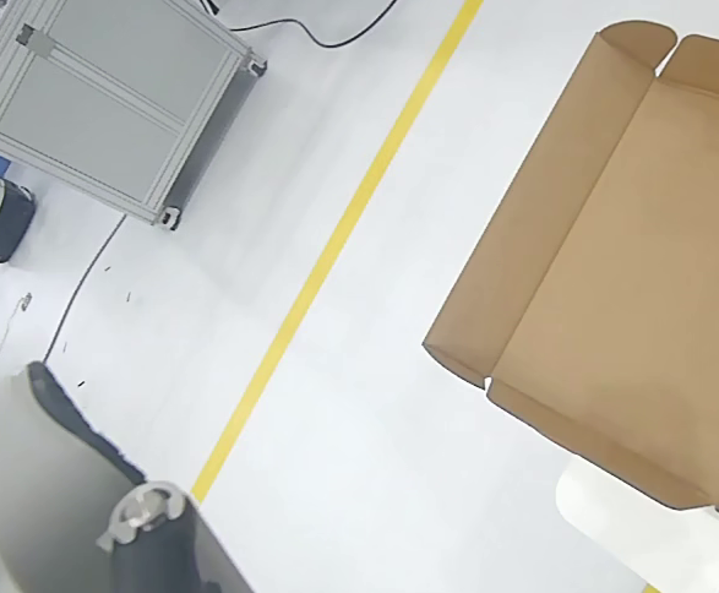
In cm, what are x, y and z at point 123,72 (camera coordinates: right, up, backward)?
(-92.6, 88.5, -258.9)

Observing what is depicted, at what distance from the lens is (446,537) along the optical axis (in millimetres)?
1312

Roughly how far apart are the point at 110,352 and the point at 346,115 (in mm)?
1546

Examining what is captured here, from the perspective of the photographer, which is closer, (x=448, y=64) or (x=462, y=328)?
(x=462, y=328)

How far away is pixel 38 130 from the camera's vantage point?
8.055 feet

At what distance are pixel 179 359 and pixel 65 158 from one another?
2.949ft

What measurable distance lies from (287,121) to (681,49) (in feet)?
7.327

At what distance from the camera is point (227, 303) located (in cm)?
235.0

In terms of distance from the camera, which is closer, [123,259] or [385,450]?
[385,450]

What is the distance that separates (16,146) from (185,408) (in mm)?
1154

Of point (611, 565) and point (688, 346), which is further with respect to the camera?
point (611, 565)

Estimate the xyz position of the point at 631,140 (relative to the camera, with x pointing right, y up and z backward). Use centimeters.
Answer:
(22.7, 13.4, -47.0)

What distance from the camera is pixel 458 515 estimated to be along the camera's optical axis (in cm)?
130.9

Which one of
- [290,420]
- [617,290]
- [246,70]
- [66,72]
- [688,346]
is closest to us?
[688,346]

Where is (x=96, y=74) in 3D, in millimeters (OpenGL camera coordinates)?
(-997, 850, -2513)

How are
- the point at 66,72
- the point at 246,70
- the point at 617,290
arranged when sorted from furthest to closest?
the point at 246,70 > the point at 66,72 > the point at 617,290

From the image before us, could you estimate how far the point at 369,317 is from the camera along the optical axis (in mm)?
1772

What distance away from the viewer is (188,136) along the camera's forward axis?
282.3 cm

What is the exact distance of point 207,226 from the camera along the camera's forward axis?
105.91 inches

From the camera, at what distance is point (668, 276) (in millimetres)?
424

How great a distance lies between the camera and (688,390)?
0.393m

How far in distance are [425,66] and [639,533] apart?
6.021 ft

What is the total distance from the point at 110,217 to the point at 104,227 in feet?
0.211
